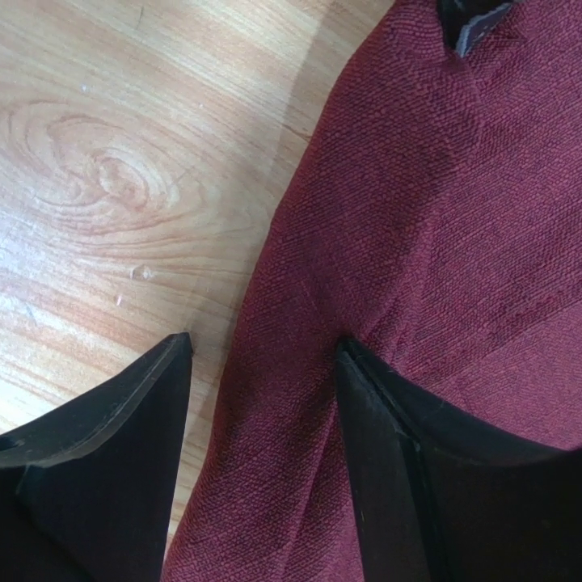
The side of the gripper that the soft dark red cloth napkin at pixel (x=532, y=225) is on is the right.
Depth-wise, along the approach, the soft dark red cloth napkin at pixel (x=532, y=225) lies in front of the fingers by 3 centimeters.
